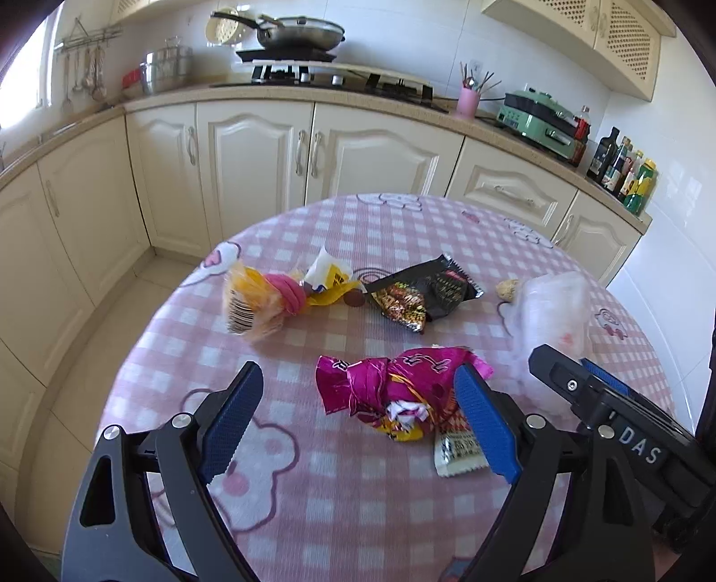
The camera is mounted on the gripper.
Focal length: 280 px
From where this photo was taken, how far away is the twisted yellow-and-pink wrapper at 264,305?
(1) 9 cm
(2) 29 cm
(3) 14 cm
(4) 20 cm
(3)

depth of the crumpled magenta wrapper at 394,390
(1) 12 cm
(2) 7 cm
(1)

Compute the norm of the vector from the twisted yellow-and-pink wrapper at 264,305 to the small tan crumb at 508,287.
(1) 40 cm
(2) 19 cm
(2)

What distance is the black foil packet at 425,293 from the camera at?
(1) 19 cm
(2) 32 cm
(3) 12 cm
(1)

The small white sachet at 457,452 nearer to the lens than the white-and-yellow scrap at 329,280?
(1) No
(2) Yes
(2)

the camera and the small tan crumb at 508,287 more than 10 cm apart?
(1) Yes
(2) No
(1)

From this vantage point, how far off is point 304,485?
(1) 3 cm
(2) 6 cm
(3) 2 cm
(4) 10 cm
(4)

